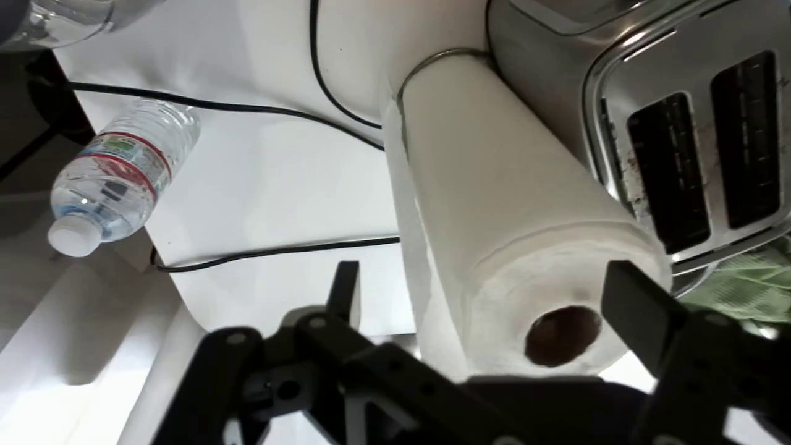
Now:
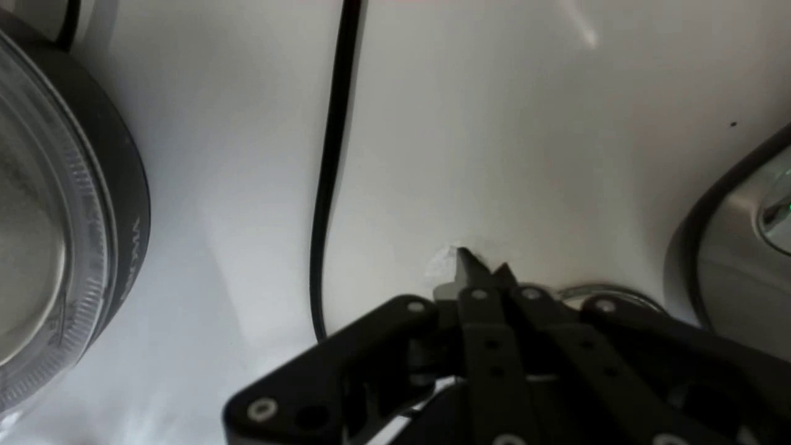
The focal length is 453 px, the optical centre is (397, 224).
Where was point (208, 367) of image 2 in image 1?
[223, 41]
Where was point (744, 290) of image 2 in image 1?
[499, 26]
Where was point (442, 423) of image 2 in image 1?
on the gripper
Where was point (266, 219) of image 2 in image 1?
out of view
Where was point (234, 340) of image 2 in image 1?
[237, 26]
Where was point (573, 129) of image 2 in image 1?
out of view
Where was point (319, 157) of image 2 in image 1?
out of view
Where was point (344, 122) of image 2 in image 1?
out of view
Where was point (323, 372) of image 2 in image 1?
on the gripper
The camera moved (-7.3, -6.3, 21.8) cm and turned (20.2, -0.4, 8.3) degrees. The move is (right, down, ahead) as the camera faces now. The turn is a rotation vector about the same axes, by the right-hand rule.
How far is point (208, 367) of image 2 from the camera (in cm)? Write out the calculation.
In image 1: (223, 41)
Lens distortion: small
With the camera's turn undone = (223, 41) rotated by (-20.2, 0.4, -8.3) degrees = (226, 234)
Shift in y = 234 - 367 = -133 px
Pixels from centre = 234 - 224 = 10 px
Depth = (focal length * move down - pixels from centre * move ahead) / shift = (453 * (-6.3) - 10 * 21.8) / (-133) = (-2853.9 - 218) / (-133) = -3071.9 / (-133) = 23.1 cm
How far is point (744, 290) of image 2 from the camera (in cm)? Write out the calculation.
In image 1: (499, 26)
Lens distortion: small
With the camera's turn undone = (499, 26) rotated by (-20.2, 0.4, -8.3) degrees = (477, 185)
Shift in x = 477 - 744 = -267 px
Pixels from centre = 477 - 397 = 80 px
Depth = (focal length * move right - pixels from centre * move ahead) / shift = (453 * (-7.3) - 80 * 21.8) / (-267) = (-3306.9 - 1744) / (-267) = -5050.9 / (-267) = 18.9 cm
